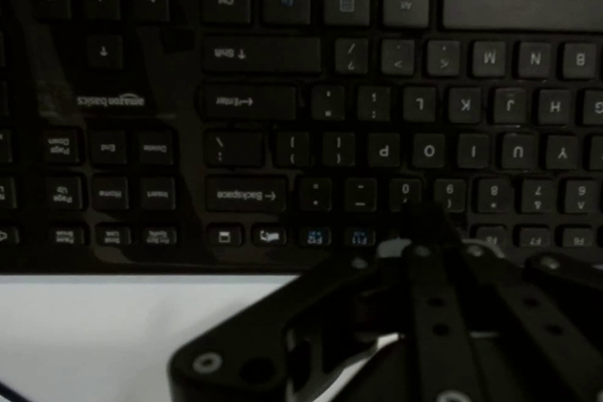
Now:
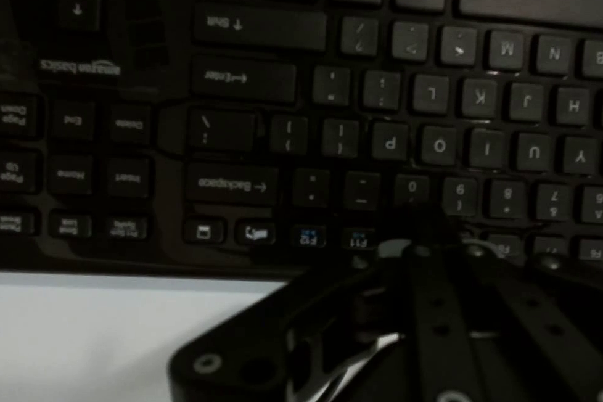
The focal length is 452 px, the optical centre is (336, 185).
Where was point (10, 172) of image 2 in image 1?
[61, 194]
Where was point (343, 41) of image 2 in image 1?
[336, 61]
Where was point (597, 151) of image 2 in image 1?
[578, 147]
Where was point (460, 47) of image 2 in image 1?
[445, 59]
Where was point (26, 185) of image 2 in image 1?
[75, 204]
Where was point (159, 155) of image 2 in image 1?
[182, 172]
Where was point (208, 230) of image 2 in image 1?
[228, 235]
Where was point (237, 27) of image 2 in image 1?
[241, 56]
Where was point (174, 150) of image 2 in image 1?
[194, 168]
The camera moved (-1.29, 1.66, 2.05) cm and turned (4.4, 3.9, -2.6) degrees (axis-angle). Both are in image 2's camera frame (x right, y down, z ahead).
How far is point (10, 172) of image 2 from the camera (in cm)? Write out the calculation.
Match in image 1: (61, 194)
Lens distortion: small
Corrected for the turn = (61, 194) rotated by (-4.4, -3.9, 2.6) degrees = (15, 216)
Shift in y = 216 - 172 = 44 px
Pixels from centre = 216 - 185 = 31 px
Depth = (focal length × move down - pixels from centre × move ahead) / shift = (452 × 1.66 - 31 × 2.05) / 44 = (750.32 - 63.55) / 44 = 686.77 / 44 = 15.6 cm
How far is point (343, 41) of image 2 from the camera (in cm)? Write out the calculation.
Match in image 1: (336, 61)
Lens distortion: small
Corrected for the turn = (336, 61) rotated by (-4.4, -3.9, 2.6) degrees = (310, 97)
Shift in y = 97 - 41 = 56 px
Pixels from centre = 97 - 185 = -88 px
Depth = (focal length × move down - pixels from centre × move ahead) / shift = (452 × 1.66 - (-88) × 2.05) / 56 = (750.32 - (-180.4)) / 56 = 930.72 / 56 = 16.6 cm
